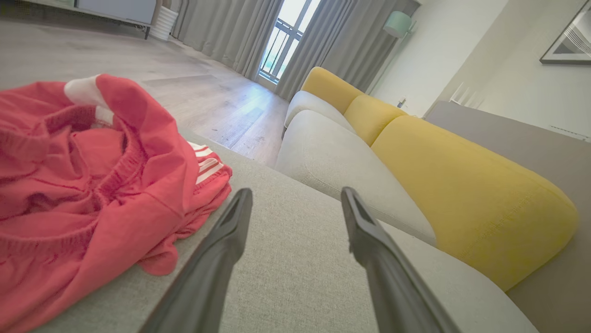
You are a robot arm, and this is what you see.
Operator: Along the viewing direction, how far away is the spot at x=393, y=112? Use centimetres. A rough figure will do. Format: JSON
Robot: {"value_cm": 173}
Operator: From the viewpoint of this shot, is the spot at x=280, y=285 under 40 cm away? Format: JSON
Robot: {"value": true}
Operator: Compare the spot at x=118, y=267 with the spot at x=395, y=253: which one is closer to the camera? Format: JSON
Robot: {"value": "spot at x=395, y=253"}
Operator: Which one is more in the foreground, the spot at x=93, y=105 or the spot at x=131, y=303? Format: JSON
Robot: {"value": "spot at x=131, y=303"}
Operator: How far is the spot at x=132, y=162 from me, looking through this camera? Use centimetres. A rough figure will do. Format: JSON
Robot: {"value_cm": 18}
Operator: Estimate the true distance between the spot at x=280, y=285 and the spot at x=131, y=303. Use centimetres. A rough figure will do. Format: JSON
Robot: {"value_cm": 13}
